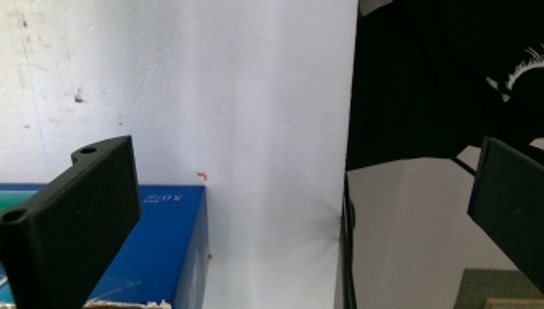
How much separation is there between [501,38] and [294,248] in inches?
11.70

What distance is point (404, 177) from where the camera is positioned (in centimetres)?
95.0

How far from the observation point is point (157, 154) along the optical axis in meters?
0.34

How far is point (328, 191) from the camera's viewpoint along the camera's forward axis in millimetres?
360

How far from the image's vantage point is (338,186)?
0.36 metres

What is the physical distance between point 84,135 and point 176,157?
0.09 m

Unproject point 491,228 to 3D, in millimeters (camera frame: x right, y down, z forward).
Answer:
(60, 20, 95)

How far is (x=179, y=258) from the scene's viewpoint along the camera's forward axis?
0.24 m

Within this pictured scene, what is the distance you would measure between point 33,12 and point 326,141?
0.28 meters

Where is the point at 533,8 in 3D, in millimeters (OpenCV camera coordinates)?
(245, -136, 320)

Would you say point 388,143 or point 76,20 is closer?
point 76,20

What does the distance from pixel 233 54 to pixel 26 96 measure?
19.2cm

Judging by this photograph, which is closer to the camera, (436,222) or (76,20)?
(76,20)

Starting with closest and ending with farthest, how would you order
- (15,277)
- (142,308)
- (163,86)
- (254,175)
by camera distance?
1. (15,277)
2. (142,308)
3. (163,86)
4. (254,175)

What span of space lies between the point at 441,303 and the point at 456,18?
1033 millimetres

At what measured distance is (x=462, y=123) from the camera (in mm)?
390

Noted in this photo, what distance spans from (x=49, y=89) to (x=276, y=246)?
268mm

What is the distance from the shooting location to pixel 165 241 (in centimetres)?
25.8

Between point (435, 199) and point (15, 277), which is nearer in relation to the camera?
point (15, 277)

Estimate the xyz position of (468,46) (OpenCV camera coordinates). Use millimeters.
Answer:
(202, -111, 353)

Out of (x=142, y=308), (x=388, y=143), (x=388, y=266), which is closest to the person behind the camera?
(x=142, y=308)

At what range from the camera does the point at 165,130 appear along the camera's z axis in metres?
0.33

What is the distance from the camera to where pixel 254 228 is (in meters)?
0.37
